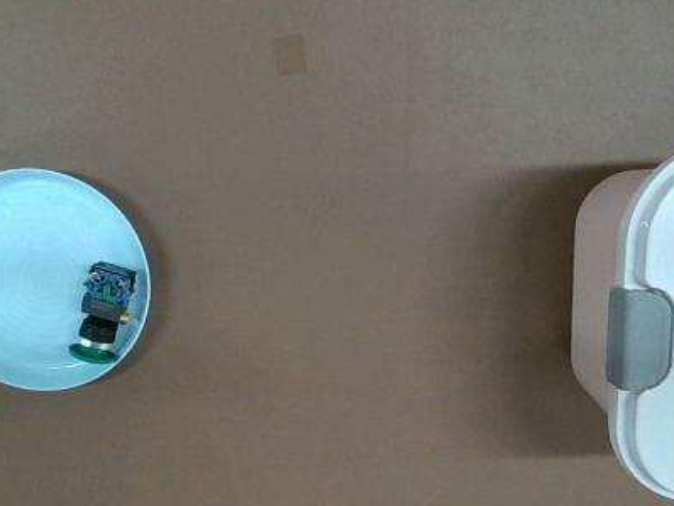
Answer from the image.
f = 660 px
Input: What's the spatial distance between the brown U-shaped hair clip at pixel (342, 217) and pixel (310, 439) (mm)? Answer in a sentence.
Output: No brown U-shaped hair clip in view, so I can't say.
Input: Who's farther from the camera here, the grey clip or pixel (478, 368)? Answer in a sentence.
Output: I'd go with pixel (478, 368).
